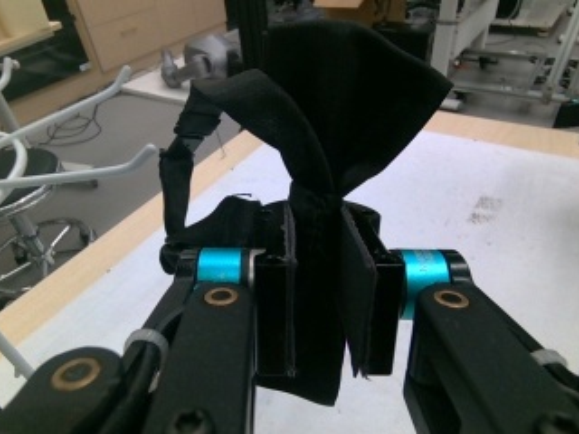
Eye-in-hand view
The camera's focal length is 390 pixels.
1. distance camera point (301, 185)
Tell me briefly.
9 cm from the camera.
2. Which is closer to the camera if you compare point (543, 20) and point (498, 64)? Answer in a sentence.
That would be point (498, 64).
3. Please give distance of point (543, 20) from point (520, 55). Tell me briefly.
Around 89 cm, point to point.
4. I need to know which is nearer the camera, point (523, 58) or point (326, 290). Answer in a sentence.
Point (326, 290) is nearer.
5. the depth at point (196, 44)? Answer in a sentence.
The camera is 228 cm from point (196, 44).
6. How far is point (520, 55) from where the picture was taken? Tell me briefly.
Roughly 226 cm from the viewpoint.
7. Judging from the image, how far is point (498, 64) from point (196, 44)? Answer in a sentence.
My estimate is 180 cm.
